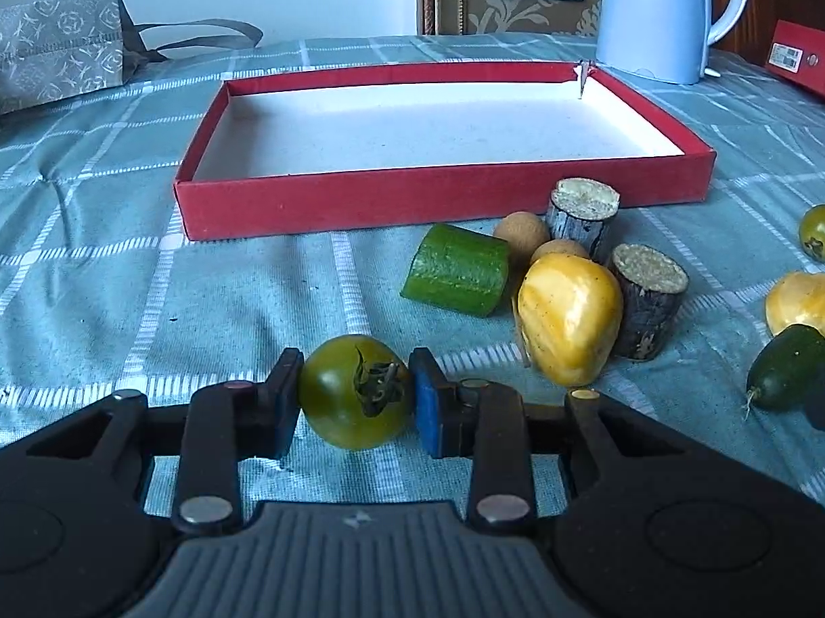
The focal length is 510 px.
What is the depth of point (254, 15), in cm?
73.6
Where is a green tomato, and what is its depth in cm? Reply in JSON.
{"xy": [355, 395], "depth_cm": 12.6}
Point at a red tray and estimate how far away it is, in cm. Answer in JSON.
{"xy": [359, 147], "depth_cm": 33.3}
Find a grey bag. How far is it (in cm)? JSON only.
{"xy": [47, 49], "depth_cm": 47.9}
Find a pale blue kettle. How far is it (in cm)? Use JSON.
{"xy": [656, 31], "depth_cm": 49.4}
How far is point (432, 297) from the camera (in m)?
0.20
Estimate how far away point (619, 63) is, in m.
0.54
